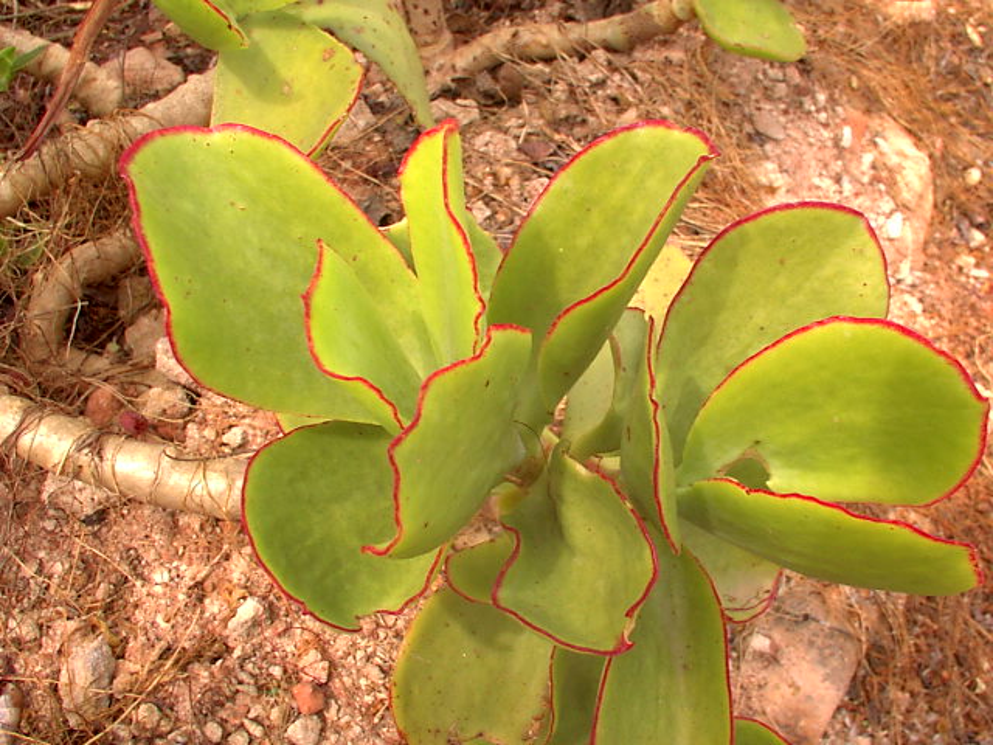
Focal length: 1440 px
Query: teleop here, will the green leaf @ <846, 418> fit between the pads at 0.093m open?
Result: Yes
Query: Jaw opening for the white rock @ <86, 679>?
Result: 0.021m
Query: Is it the white rock @ <86, 679> or the green leaf @ <846, 418> that's closer to the camera?
Result: The green leaf
Query: How much length does the green leaf @ <846, 418> have?
Result: 0.085m
Query: I'm curious how long the white rock @ <86, 679> is.
Result: 0.036m
